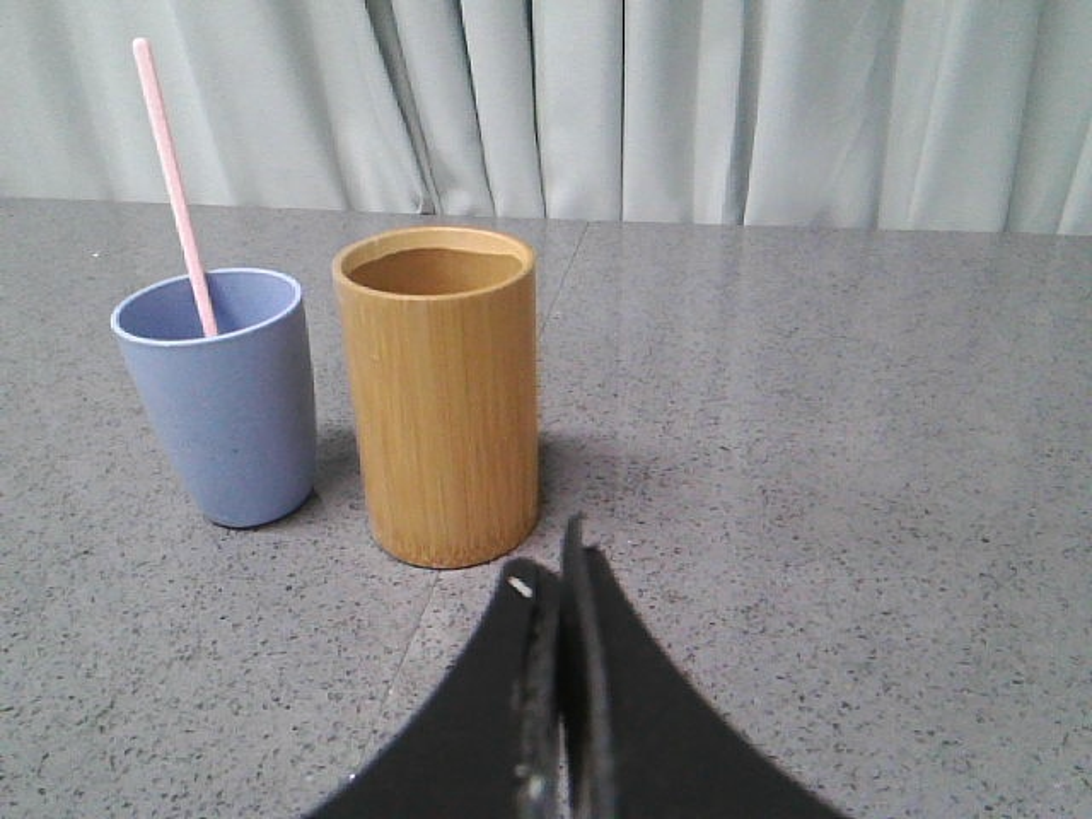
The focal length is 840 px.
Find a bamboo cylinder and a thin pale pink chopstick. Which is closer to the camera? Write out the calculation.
Bamboo cylinder: at (434, 299), depth: about 30.9 cm
Thin pale pink chopstick: at (145, 63), depth: about 36.0 cm
Comparison: 30.9 < 36.0
Closer to the camera: bamboo cylinder
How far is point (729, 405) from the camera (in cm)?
48.7
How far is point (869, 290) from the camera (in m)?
0.62
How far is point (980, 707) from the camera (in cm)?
30.2
